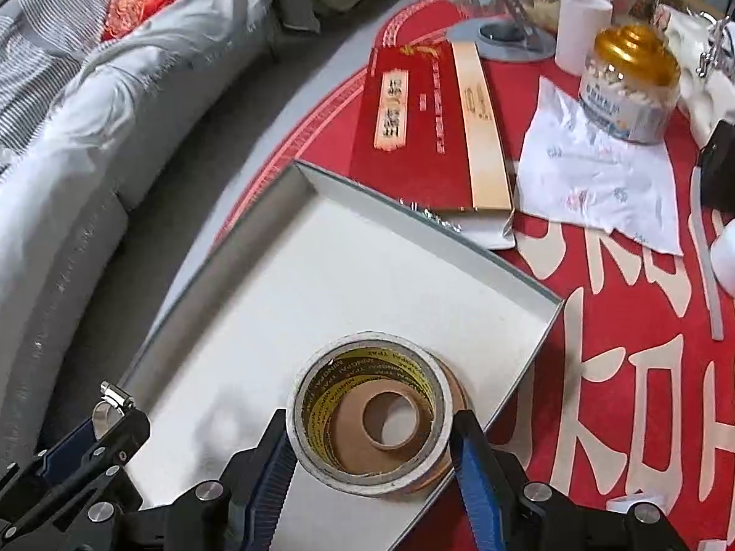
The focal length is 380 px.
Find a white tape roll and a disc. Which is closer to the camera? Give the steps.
White tape roll: pixel (365, 482), depth ≈ 10.4 cm
Disc: pixel (350, 436), depth ≈ 19.2 cm
Comparison: 10.4 < 19.2
Closer: white tape roll
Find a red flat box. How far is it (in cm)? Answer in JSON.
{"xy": [414, 128], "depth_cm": 28.9}
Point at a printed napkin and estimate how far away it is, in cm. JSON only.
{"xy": [599, 177], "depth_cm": 25.9}
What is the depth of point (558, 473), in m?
0.192
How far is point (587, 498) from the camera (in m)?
0.182
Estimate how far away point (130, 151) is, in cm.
68.9
